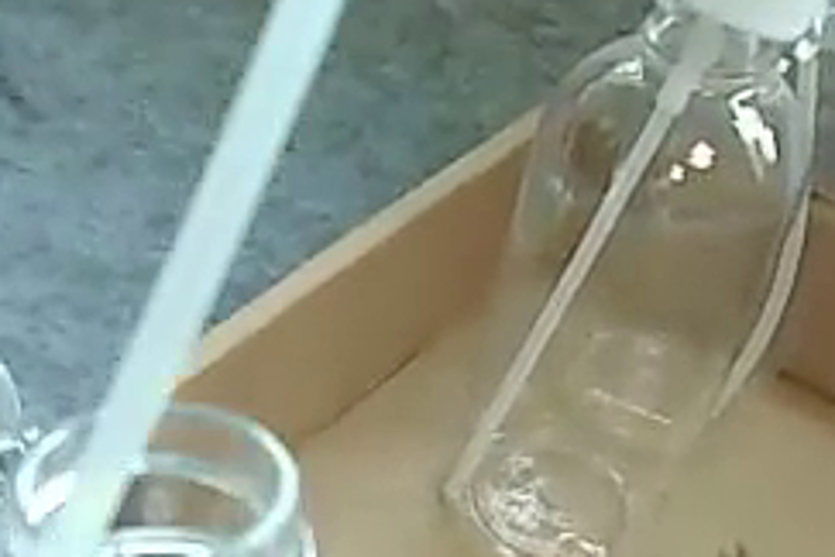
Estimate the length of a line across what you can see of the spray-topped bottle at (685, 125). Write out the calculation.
Physical size ≈ 3.9 cm
Edge pixels: (563, 89), (810, 163)
Size in pixels = sqrt((810 - 563)^2 + (163 - 89)^2) = 258 px
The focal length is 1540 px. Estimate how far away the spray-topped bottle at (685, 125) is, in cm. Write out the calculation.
Depth = focal length * physical size / size in pixels = 1540 * 3.9 / 258 = 23.3 cm
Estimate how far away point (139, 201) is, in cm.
35.5
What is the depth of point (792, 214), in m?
0.243
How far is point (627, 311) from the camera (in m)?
0.247
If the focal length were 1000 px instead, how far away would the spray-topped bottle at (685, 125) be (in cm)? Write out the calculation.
Depth = focal length * physical size / size in pixels = 1000 * 3.9 / 258 = 15.1 cm
